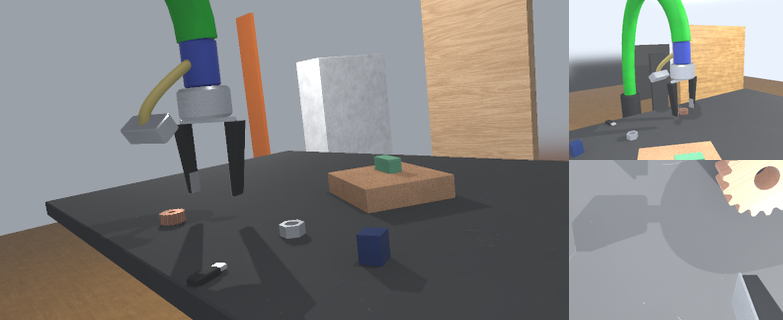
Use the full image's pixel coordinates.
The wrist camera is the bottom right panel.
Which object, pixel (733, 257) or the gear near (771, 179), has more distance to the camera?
pixel (733, 257)
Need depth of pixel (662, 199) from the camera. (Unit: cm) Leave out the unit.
14.0
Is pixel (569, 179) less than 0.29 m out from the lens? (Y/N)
Y.
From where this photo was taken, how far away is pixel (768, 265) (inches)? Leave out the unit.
6.7
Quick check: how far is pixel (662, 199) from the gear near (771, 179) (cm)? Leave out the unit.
4.8
